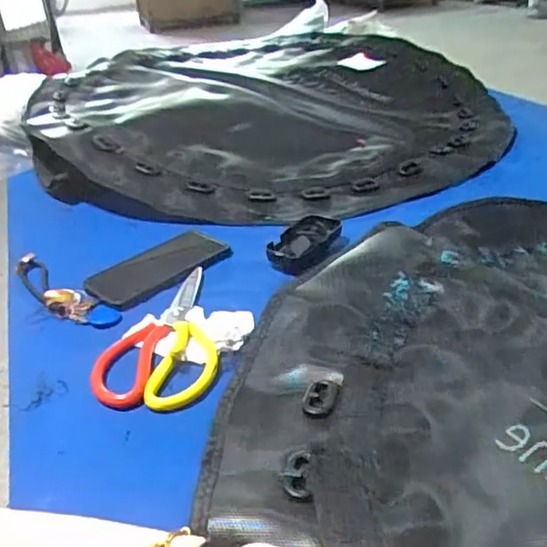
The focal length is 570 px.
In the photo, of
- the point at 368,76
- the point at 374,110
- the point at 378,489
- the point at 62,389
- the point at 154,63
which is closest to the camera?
the point at 378,489

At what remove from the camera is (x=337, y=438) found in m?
0.42

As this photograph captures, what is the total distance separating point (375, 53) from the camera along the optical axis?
132.8cm

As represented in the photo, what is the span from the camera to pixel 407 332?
51.7 centimetres

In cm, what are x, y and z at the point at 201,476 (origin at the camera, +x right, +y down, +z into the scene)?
(-5.2, 14.9, 41.6)

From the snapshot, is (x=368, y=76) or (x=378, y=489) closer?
(x=378, y=489)

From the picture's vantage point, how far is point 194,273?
0.65 meters

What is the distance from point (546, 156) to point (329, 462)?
28.33 inches

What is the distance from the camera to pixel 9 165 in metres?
1.01

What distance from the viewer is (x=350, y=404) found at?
1.500 feet

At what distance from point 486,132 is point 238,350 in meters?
0.71

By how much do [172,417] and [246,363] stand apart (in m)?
0.08

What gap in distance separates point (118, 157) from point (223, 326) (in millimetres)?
425

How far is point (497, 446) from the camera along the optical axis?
40.3cm

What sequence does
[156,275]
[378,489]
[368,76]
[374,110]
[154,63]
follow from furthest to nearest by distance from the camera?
1. [154,63]
2. [368,76]
3. [374,110]
4. [156,275]
5. [378,489]

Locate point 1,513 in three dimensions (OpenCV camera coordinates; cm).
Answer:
(-15.7, 13.8, 32.7)

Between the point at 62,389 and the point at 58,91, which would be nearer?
the point at 62,389

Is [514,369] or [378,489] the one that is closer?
[378,489]

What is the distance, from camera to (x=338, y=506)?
0.38 metres

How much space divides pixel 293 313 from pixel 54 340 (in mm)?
243

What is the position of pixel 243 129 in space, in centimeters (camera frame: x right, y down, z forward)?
(-5.2, -24.9, 98.2)

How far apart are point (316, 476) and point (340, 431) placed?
46 mm

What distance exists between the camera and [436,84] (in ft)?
3.78
